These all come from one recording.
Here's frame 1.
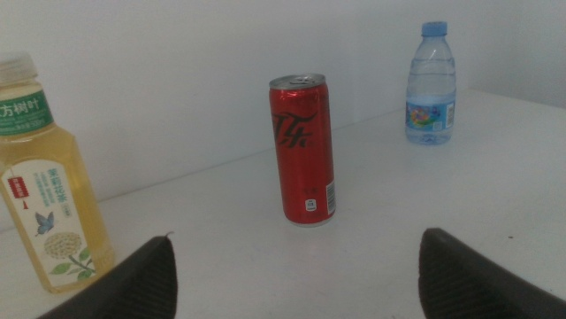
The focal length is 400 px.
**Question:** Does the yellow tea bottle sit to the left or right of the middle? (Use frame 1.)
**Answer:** left

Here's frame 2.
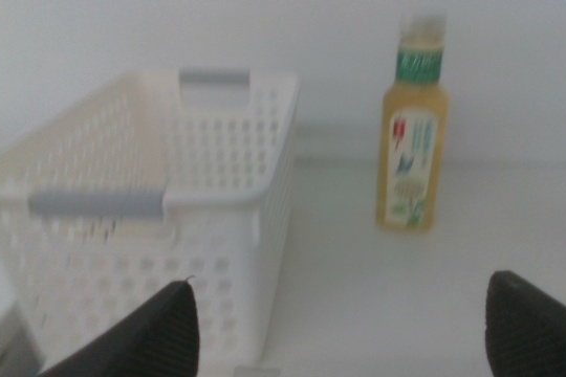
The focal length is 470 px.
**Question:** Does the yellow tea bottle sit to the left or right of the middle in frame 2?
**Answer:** right

